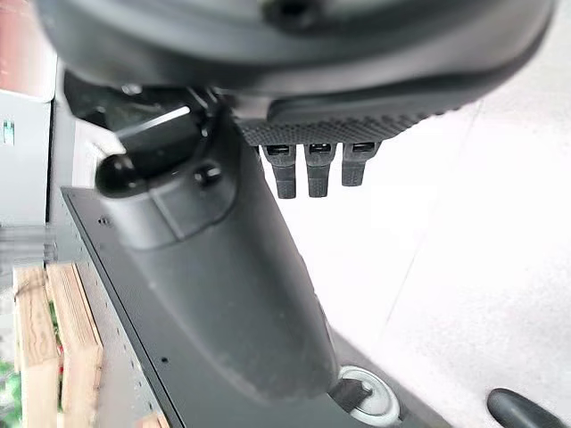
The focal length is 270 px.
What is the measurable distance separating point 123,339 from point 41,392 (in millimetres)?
199

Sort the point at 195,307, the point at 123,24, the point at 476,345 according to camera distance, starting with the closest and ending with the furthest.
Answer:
the point at 123,24
the point at 195,307
the point at 476,345

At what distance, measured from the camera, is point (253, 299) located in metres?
0.064

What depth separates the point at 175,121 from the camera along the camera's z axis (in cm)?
5.2

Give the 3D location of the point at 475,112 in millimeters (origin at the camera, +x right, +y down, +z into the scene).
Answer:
(325, -184, 456)

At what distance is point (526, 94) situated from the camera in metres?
0.410

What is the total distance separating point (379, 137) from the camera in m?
0.082

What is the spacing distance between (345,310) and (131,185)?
0.654 m

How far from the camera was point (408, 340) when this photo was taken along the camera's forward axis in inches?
21.35

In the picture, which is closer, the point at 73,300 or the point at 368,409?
the point at 368,409

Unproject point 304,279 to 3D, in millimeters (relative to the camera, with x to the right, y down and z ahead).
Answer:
(6, 17, 78)

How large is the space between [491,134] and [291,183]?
1.515 ft

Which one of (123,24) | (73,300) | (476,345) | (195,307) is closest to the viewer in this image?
(123,24)

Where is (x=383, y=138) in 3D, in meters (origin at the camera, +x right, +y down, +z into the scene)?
(0.031, -0.026, 0.084)

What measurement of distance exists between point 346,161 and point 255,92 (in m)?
0.096

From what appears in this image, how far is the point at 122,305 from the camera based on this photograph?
1.942ft

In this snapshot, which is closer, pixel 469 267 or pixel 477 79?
pixel 477 79

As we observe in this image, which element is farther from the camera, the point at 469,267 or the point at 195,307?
the point at 469,267

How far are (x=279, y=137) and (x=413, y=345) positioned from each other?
59.1 centimetres

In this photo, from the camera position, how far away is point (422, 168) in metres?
0.515

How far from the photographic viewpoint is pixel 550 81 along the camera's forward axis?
38.9cm

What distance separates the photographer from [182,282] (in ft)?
0.188

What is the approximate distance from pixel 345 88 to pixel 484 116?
534mm
